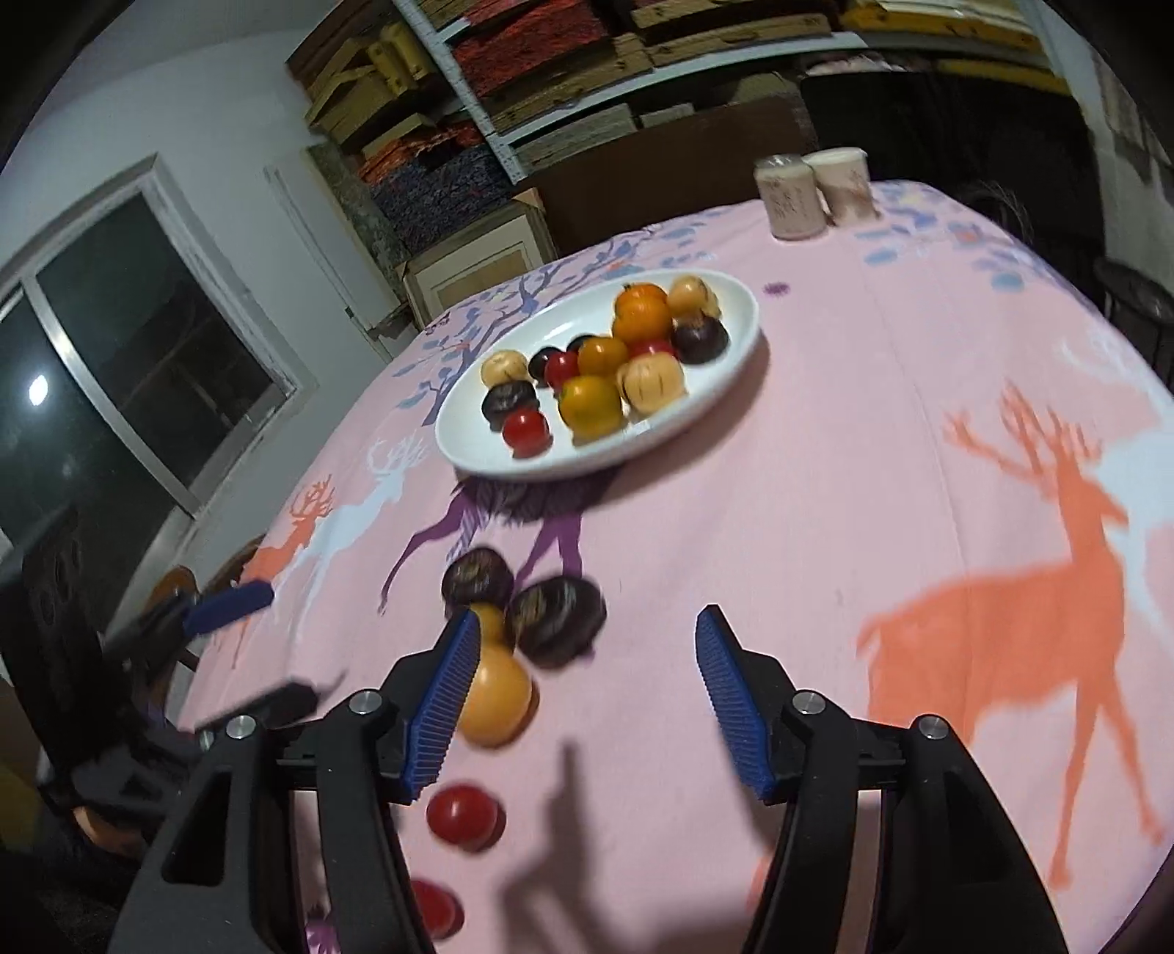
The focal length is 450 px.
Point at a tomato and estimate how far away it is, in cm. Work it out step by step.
Pixel: (527, 432)
Endpoints: (506, 442), (546, 423)
Apparent size = √((546 - 506)² + (442 - 423)²) = 44 px
Physical size ≈ 2.9 cm
Depth = focal length × physical size / apparent size = 450 × 2.9 / 44 = 29.7 cm
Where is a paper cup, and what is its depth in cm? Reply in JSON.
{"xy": [841, 170], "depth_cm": 31.8}
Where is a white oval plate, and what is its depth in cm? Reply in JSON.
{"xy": [467, 439], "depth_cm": 33.3}
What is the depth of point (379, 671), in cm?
24.1
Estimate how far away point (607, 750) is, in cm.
16.0
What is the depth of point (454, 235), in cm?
135.5
